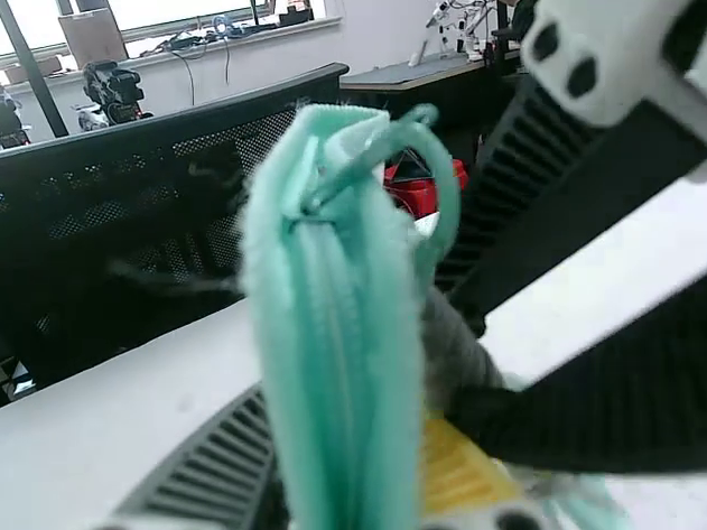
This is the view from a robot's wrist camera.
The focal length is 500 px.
i need the depth for the spot at (150, 349)
About 16.7 in
Looking from the camera, how much further away is the spot at (5, 66) than the spot at (99, 419)?
About 66.1 in
At what distance from the camera does the spot at (248, 47) appear?
About 114.3 in
Depth of the spot at (2, 498) from the viewer?
About 12.2 in
Given the spot at (171, 81) and the spot at (639, 485), return the one closer to the camera.
The spot at (639, 485)
If you stretched a string from the spot at (150, 349) straight to the spot at (5, 66), how long would it be?
About 86.9 in
